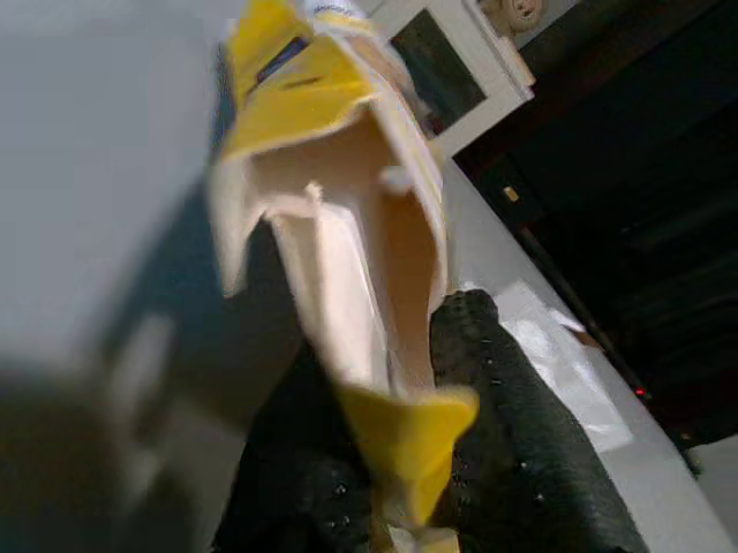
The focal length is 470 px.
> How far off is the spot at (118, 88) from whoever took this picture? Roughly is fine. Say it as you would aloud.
Five inches
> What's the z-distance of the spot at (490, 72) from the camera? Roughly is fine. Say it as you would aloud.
Thirty-eight inches
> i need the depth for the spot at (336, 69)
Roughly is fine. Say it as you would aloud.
Four inches
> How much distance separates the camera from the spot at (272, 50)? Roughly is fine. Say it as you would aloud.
Six inches
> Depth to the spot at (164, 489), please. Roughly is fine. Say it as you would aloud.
Three inches
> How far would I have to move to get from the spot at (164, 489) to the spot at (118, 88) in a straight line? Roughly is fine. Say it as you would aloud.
Four inches
